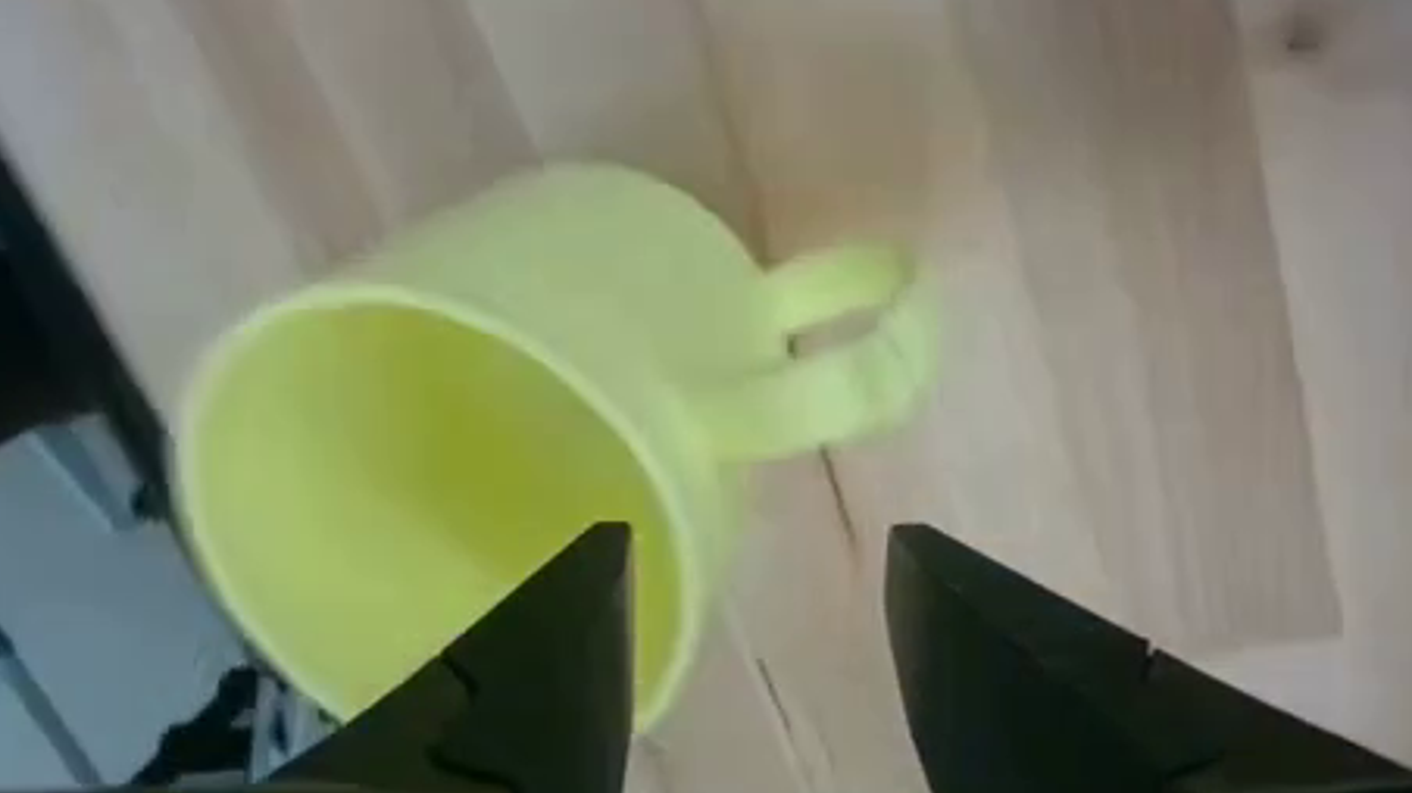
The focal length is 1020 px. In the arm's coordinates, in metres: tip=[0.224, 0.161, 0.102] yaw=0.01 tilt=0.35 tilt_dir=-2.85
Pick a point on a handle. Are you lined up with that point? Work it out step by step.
Handle: at (835, 394)
Spot straight below the gripper: (847, 428)
Error right in the picture ≈ -0.002 m
Error up in the picture ≈ 0.005 m
Picture right, in the arm's axes = (cos(yaw), sin(yaw)) = (cos(0.01), sin(0.01)) = (1.000, 0.010)
Picture up, in the arm's axes = (-sin(yaw), cos(yaw)) = (-0.010, 1.000)
Move = error right · picture right + error up · picture up = -0.002 · (1.000, 0.010) + 0.005 · (-0.010, 1.000) = (-0.002, 0.005) m
Target = tip + move = (0.224, 0.161) + (-0.002, 0.005) = (0.222, 0.166) m
Length of the move = √((-0.002)² + 0.005²) = 0.005 m
Lined up (within 0.02 m)? 0.005 < 0.02, so yes
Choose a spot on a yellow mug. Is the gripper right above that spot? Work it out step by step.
Yellow mug: at (523, 385)
Spot straight below the gripper: (847, 428)
Error right in the picture ≈ -0.071 m
Error up in the picture ≈ -0.023 m (measured in the arm's xy plane; from this camera angle, the point appears above the landing spot)
Picture right, in the arm's axes = (cos(yaw), sin(yaw)) = (cos(0.01), sin(0.01)) = (1.000, 0.010)
Picture up, in the arm's axes = (-sin(yaw), cos(yaw)) = (-0.010, 1.000)
Move = error right · picture right + error up · picture up = -0.071 · (1.000, 0.010) + (-0.023) · (-0.010, 1.000) = (-0.071, -0.024) m
Target = tip + move = (0.224, 0.161) + (-0.071, -0.024) = (0.153, 0.137) m
Length of the move = √((-0.071)² + (-0.024)²) = 0.075 m
Lined up (within 0.02 m)? 0.075 ≥ 0.02, so no
